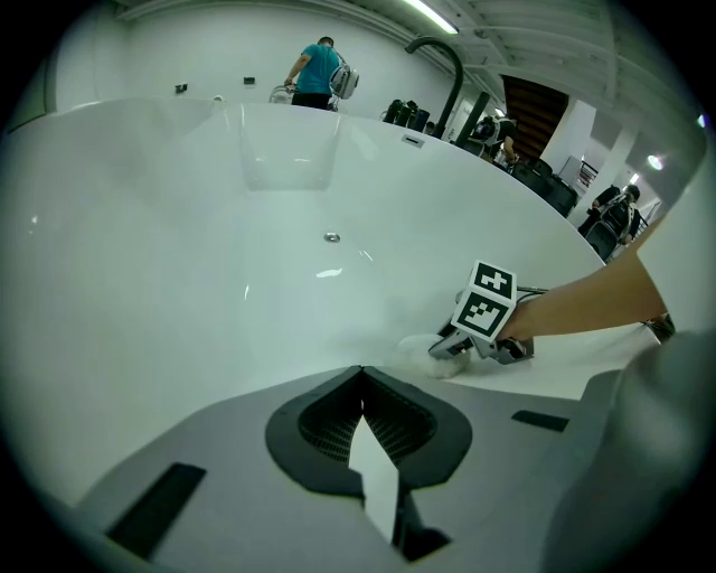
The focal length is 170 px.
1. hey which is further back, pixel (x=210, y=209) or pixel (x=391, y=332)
pixel (x=210, y=209)
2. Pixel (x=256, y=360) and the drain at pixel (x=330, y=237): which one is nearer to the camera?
pixel (x=256, y=360)
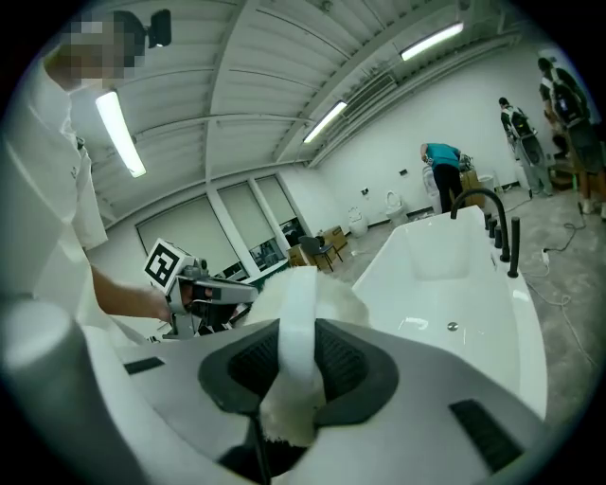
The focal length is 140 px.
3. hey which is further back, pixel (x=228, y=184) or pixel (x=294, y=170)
pixel (x=294, y=170)
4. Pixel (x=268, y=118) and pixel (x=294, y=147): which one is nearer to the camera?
pixel (x=268, y=118)
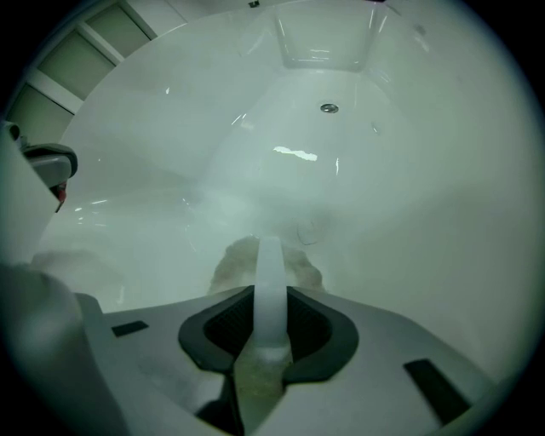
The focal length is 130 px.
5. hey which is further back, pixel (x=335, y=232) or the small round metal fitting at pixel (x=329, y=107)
the small round metal fitting at pixel (x=329, y=107)
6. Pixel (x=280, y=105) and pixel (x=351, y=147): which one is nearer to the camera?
pixel (x=351, y=147)
